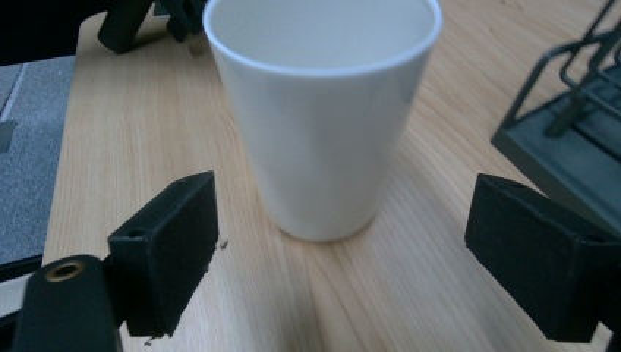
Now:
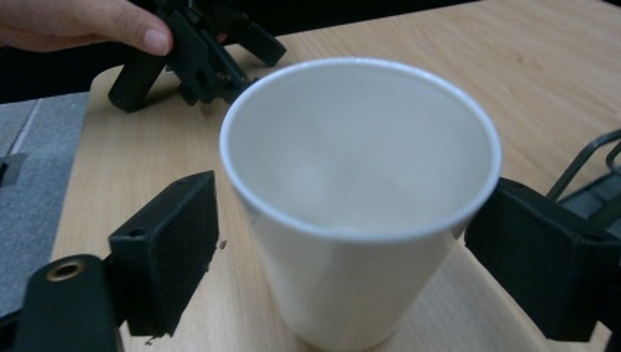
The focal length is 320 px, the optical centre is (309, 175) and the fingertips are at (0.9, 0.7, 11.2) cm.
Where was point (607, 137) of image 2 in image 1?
[559, 48]
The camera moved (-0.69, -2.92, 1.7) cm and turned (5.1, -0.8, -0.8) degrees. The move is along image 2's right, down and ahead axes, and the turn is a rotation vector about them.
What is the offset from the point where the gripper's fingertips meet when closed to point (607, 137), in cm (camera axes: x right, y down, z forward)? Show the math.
In image 1: (559, 48)
Lens distortion: small
With the camera's turn undone = (559, 48) rotated by (-5.1, 0.8, 0.8) degrees = (560, 82)
Parallax in y = 82 - 137 = -55 px
Pixels from centre = 82 - 175 = -93 px
Depth = (focal length * move down - pixels from centre * move ahead) / parallax = (320 * (-2.92) - (-93) * 1.7) / (-55) = (-934.4 - (-158.1)) / (-55) = -776.3 / (-55) = 14.1 cm
Right of the camera = (x - centre x) * depth / focal length = (607 - 309) * 14.1 / 320 = 13.1 cm
Down from the camera = (y - centre y) * depth / focal length = (137 - 175) * 14.1 / 320 = -1.7 cm
Offset = (right, down, depth) - fingertips = (13.1, -1.7, 14.1) - (0.9, 0.7, 11.2) = (12.2, -2.4, 2.9) cm
Between the fingers? no
